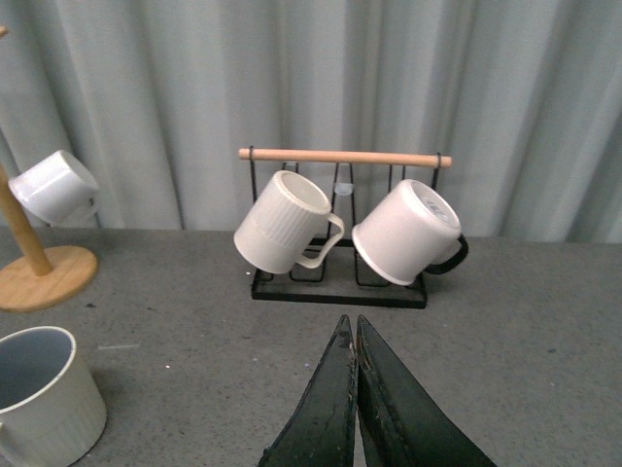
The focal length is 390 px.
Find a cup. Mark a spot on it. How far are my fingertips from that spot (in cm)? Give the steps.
Where the fingertips would meet: at (342, 325), depth ≈ 10.0 cm
Cup: at (290, 211), depth ≈ 40.9 cm
Forward = object depth - fingertip depth = 40.9 - 10.0 = 30.9 cm
Right of the fingertips ≈ -3.1 cm
Down from the fingertips ≈ -5.0 cm
Total distance = sqrt(forward^2 + right^2 + down^2) = sqrt(30.9^2 + (-3.1)^2 + (-5.0)^2) = 31.5 cm
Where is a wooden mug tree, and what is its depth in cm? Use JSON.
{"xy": [46, 276], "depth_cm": 52.3}
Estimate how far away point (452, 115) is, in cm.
56.6
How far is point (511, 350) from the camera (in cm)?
43.0
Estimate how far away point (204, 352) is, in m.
0.427
